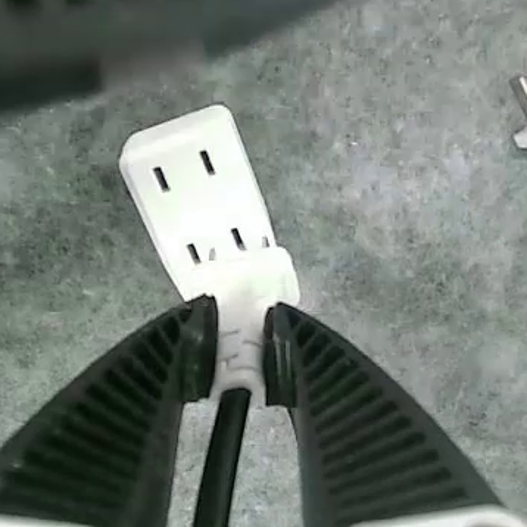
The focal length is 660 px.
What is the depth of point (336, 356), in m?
0.119
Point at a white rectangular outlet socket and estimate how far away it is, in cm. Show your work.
Location: (187, 172)
Endpoints: (167, 123), (227, 258)
Size in the image = √((227 − 167)² + (258 − 123)²) = 148 px
Actual size ≈ 3.8 cm
Distance from the camera = focal length × actual size ÷ size in the image = 660 × 3.8 ÷ 148 = 16.9 cm
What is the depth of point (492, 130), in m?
0.191
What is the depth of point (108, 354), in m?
0.113
